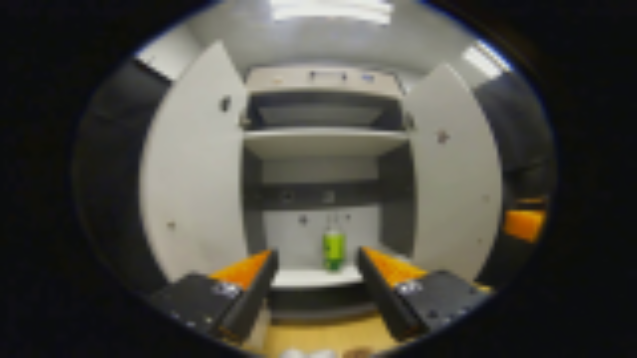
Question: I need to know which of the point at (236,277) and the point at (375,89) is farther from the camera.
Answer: point at (375,89)

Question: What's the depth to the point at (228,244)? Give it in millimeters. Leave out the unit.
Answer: 234

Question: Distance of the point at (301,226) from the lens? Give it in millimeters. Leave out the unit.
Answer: 584

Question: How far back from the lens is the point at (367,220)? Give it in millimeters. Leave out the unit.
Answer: 621

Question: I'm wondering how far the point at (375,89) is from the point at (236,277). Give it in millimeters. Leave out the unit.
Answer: 541

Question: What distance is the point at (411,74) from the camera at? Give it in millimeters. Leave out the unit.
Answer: 1453

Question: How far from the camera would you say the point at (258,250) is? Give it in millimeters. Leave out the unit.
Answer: 424

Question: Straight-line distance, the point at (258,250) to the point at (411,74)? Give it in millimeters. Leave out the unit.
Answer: 2613

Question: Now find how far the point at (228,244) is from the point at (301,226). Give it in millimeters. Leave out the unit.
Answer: 367

